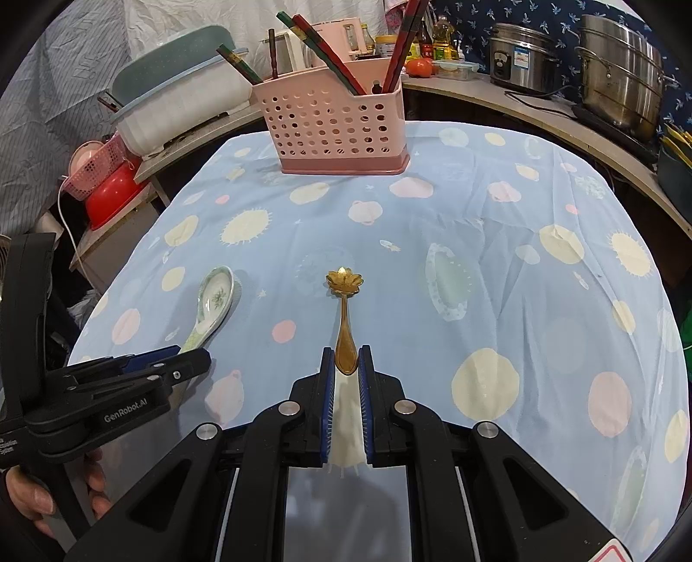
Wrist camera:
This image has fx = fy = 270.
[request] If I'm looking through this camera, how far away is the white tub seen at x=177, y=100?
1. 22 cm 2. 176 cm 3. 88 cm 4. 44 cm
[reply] 4. 44 cm
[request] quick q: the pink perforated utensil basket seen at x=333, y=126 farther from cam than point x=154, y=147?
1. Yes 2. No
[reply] 2. No
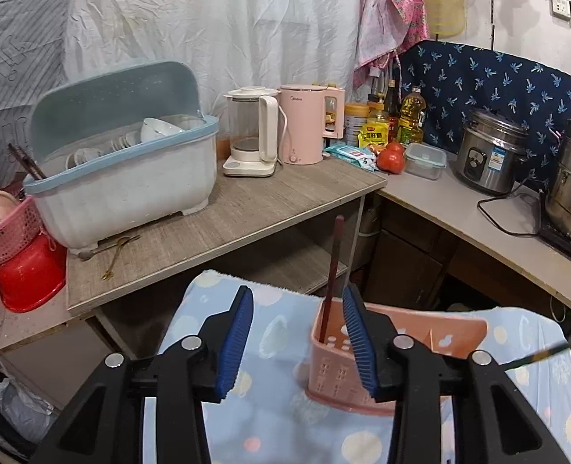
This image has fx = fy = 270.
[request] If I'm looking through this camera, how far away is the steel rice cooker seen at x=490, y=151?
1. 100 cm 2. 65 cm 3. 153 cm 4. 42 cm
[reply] 2. 65 cm
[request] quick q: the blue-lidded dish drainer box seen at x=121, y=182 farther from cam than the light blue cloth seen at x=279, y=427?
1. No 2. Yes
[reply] 2. Yes
